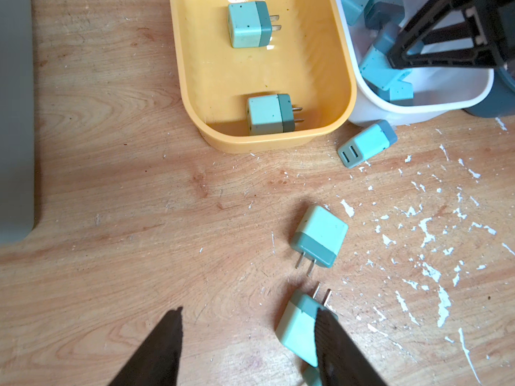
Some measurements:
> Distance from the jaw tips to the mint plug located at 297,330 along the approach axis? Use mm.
75 millimetres along the approach axis.
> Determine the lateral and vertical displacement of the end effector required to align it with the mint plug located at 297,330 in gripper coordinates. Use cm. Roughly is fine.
Go 5 centimetres right and 12 centimetres down.
